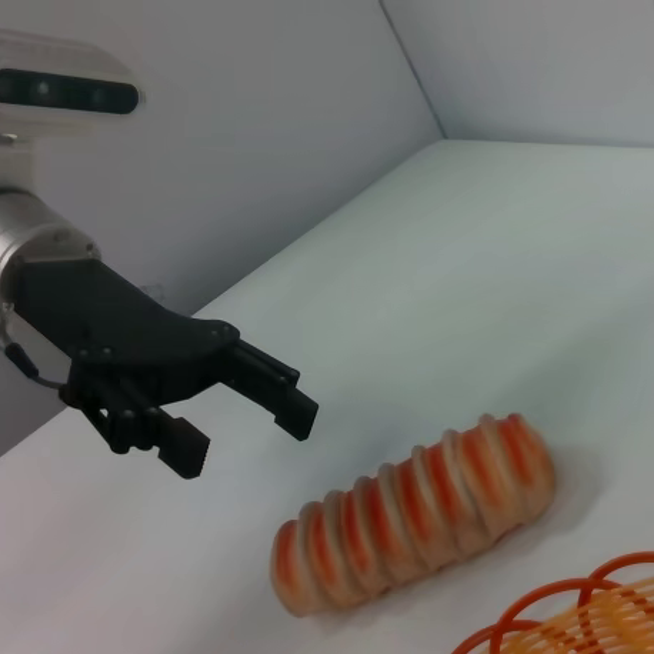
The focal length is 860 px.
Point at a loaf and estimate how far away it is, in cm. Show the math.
Pixel: (414, 510)
Endpoints: (274, 588), (549, 450)
Span in pixels = √((549 - 274)² + (588 - 450)²) = 308 px
Real span ≈ 14.5 cm
Depth = focal length · real span / span in pixels = 860 · 14.5 / 308 = 40.5 cm
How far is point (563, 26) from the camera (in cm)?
67.0
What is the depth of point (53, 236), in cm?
45.0
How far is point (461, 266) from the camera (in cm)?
67.1
